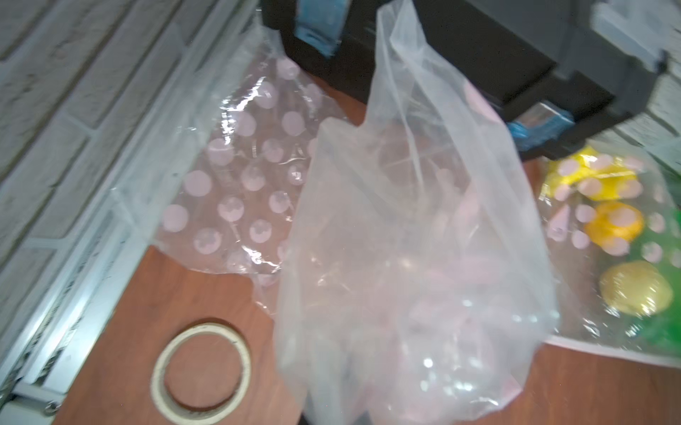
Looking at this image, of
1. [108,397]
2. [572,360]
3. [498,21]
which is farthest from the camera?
[572,360]

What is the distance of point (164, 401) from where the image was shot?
241 mm

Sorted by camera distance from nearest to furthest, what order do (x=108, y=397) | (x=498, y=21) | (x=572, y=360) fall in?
(x=498, y=21) < (x=108, y=397) < (x=572, y=360)

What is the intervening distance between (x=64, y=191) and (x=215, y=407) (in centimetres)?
26.0

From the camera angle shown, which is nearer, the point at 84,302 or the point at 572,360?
the point at 84,302

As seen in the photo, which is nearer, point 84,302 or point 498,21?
point 498,21

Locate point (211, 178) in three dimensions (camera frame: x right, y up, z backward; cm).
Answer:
(-14.4, 4.3, -27.5)

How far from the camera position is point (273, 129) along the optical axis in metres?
0.298

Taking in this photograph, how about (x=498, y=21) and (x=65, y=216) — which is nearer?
(x=498, y=21)

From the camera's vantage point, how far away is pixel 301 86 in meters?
0.310

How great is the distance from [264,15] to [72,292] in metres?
0.345

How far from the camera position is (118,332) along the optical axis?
0.243 m

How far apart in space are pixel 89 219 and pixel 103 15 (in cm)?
18.8

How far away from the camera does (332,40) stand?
0.806ft

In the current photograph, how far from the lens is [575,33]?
21.3cm

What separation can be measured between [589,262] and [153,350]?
65.7 cm

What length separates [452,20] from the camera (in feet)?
0.657

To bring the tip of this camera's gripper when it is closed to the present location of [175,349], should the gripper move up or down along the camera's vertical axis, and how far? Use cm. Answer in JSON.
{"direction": "down", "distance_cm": 8.0}

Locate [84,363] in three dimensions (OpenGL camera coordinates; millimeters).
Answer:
(-247, -134, -233)

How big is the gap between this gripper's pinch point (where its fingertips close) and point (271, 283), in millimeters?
200

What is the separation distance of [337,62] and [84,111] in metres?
0.258

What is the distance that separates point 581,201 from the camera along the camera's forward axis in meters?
0.420

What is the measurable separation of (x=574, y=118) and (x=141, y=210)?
462 millimetres

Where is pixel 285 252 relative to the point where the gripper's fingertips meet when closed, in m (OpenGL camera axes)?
(-0.060, 0.012, -0.189)

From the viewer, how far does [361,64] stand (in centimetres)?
27.0

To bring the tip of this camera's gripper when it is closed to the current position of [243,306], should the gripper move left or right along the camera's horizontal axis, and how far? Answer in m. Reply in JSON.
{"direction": "left", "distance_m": 0.106}

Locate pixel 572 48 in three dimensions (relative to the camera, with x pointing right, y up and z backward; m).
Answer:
(0.208, 0.140, -0.209)
